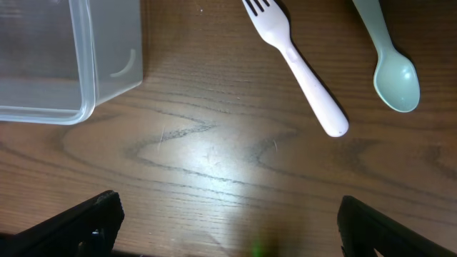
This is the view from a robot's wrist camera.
How far in the gripper's pointing direction does the spoon lie beyond the fingertips, in millimetres?

126mm.

How far is the white fork displaced vertically from the end effector's aim, in the end effector frame, in millimetres?

Moving 74mm up aligns it.

What left-right shift would put the TCP in line with the spoon, in millimetres?

That's 146mm right.

how far till the fingertips are even with the white fork
Measure in millimetres.

The white fork: 144mm.

State the lateral offset of the white fork with respect to the gripper tips. Measure in millimetres.

Just about 35mm right.

